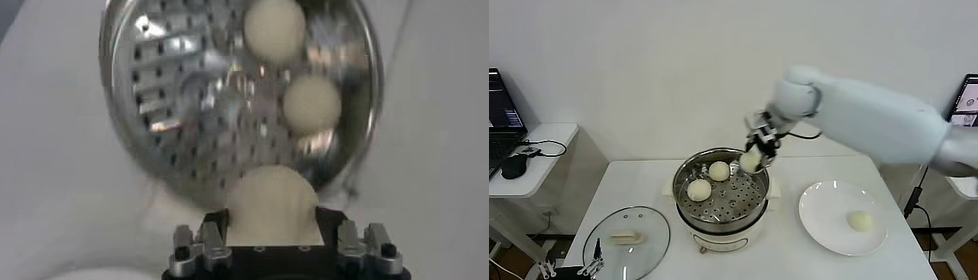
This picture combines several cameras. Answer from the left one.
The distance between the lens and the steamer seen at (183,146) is 0.35 metres.
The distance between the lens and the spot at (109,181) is 0.46 metres.
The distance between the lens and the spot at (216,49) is 0.37 metres.
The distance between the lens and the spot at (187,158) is 0.35 metres.
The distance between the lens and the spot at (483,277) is 0.46 metres.
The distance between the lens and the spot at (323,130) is 0.37 metres.
